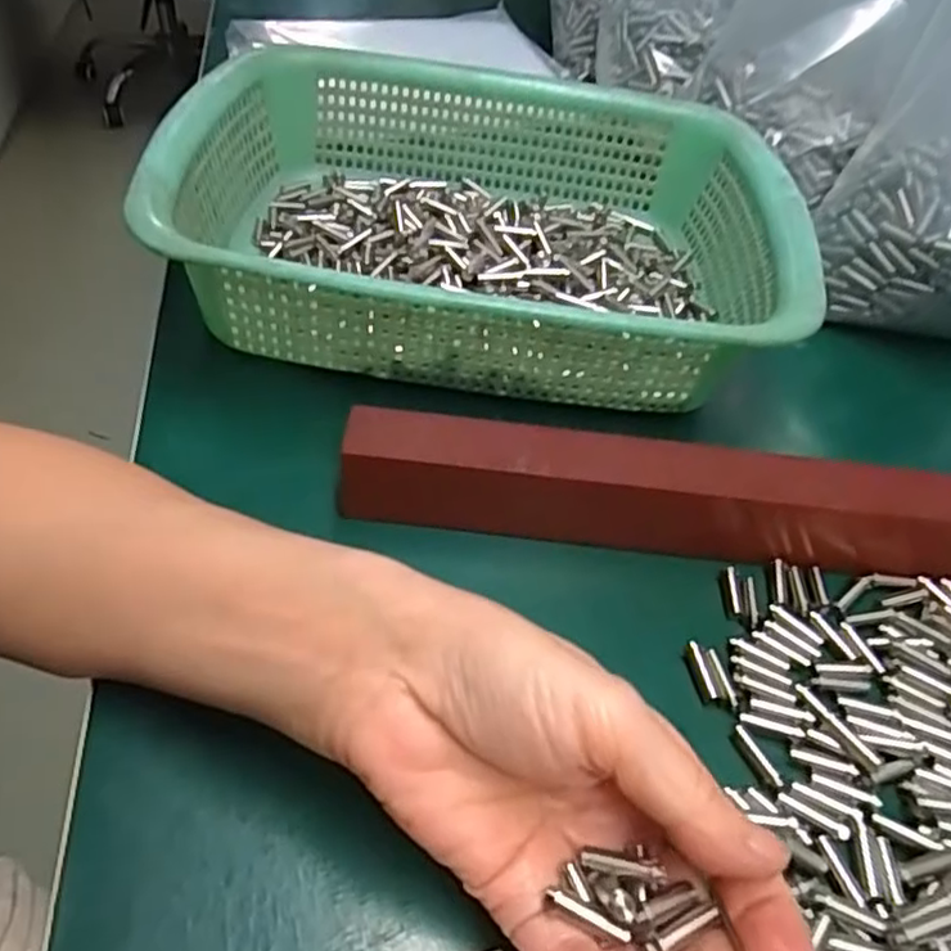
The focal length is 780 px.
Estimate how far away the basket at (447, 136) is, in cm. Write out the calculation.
Edges: (131, 179), (825, 283)
Actual size ~ 35.5 cm
Size in the image = sqrt((825 - 131)**2 + (283 - 179)**2) = 702 px
Distance from the camera = focal length * actual size / size in the image = 780 * 35.5 / 702 = 39.4 cm
